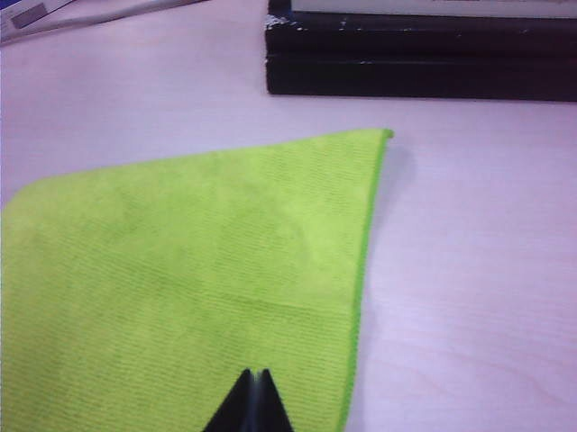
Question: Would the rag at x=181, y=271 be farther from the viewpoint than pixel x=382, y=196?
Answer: no

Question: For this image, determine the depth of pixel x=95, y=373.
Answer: 17.6 cm

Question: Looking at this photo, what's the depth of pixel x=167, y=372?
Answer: 17.8 cm

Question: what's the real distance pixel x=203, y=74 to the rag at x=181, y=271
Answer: 20.3 cm

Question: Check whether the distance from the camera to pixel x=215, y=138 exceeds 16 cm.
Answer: yes

